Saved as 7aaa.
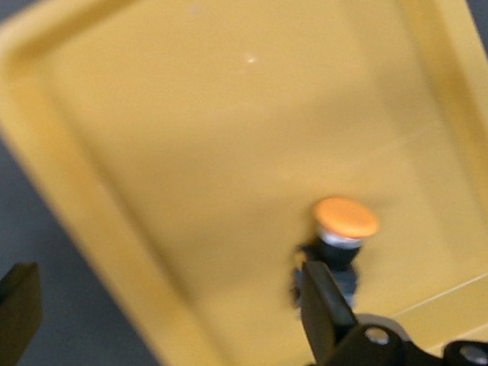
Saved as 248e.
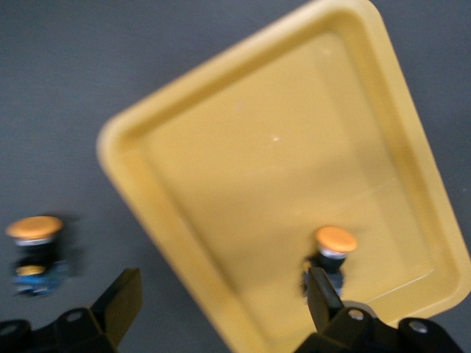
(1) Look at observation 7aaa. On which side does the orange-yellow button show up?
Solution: right
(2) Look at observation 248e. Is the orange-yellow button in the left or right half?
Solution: right
